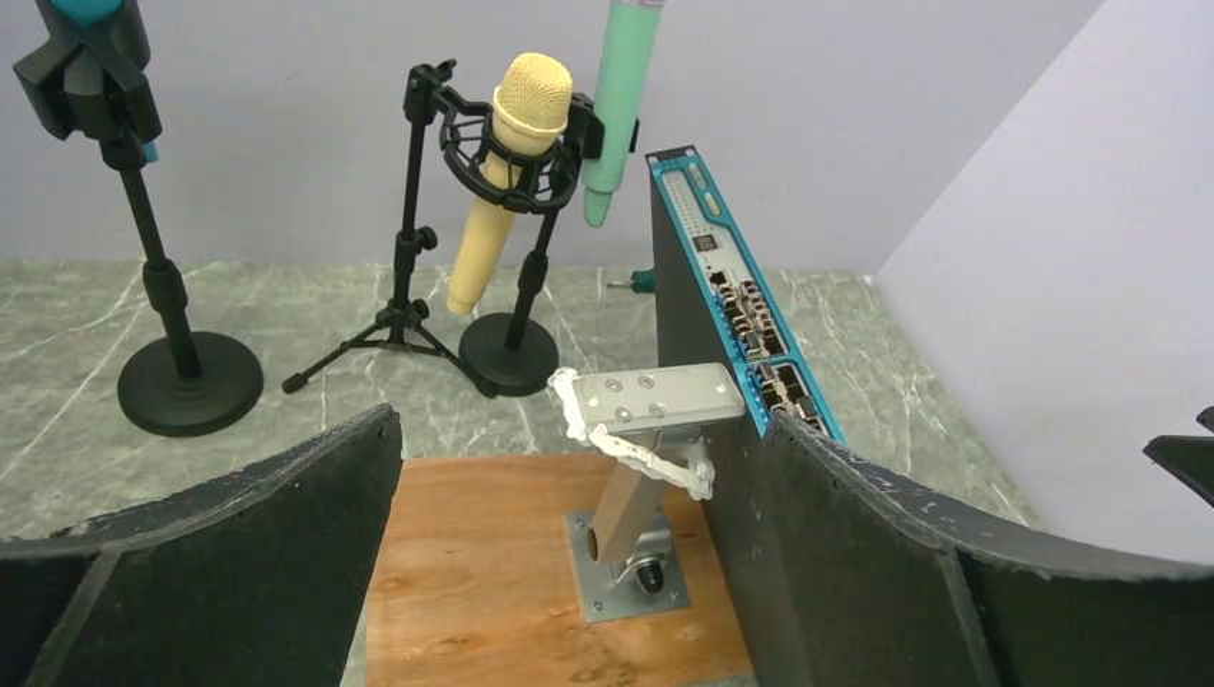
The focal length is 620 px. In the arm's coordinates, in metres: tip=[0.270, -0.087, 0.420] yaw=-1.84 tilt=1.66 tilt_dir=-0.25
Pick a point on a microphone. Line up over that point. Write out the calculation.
Microphone: pixel (533, 96)
Spot straight below the gripper: below the image
Offset right in the image ≈ -0.025 m
Offset up in the image ≈ 0.282 m
Image right, in the arm's axes = (cos(yaw), sin(yaw)) = (cos(-1.84), sin(-1.84)) = (-0.266, -0.964)
Image up, in the arm's axes = (-sin(yaw), cos(yaw)) = (0.964, -0.266)
Move = offset right × image right + offset up × image up = -0.025 × (-0.266, -0.964) + 0.282 × (0.964, -0.266) = (0.278, -0.051) m
Goal = tip + move = (0.270, -0.087) + (0.278, -0.051) = (0.548, -0.138) m
Length of the move = √(0.278² + (-0.051)²) = 0.283 m
Lined up before the move (within 0.02 m)? 0.283 ≥ 0.02, so no
